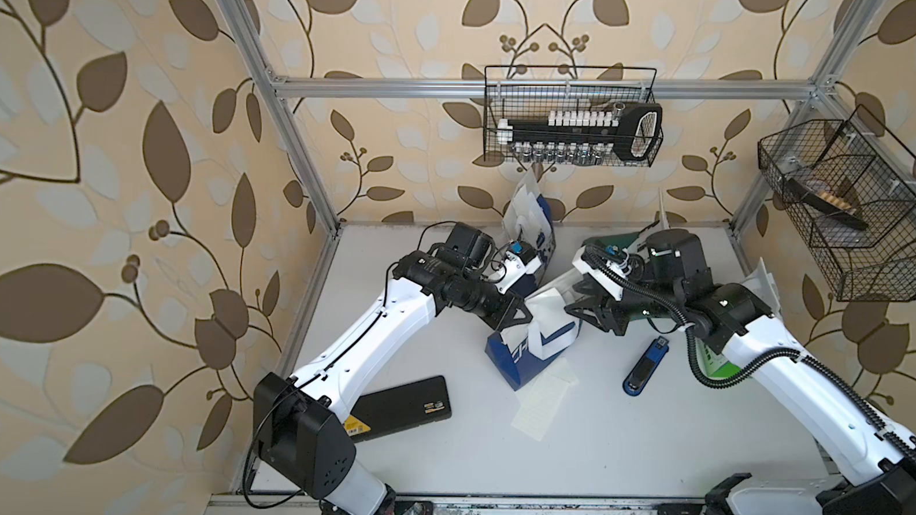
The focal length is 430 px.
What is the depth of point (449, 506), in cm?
78.4
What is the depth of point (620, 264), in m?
0.613
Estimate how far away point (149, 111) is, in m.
0.652
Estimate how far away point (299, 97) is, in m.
0.974
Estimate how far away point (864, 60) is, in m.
0.844
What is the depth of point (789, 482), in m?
0.563
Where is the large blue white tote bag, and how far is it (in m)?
(527, 209), 1.008 m
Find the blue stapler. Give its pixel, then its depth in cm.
(641, 374), 93.9 cm
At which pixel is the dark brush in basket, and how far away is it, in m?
(827, 203), 0.757 m
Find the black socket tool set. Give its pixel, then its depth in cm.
(627, 130), 85.3 cm
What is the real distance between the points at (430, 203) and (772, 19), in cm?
88.2
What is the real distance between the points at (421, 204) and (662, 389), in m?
0.786
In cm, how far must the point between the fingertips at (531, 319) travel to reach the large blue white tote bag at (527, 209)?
33.6
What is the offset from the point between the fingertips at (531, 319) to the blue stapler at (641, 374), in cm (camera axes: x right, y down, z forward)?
25.2, 14.2, 17.5
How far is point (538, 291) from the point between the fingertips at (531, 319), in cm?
5.5
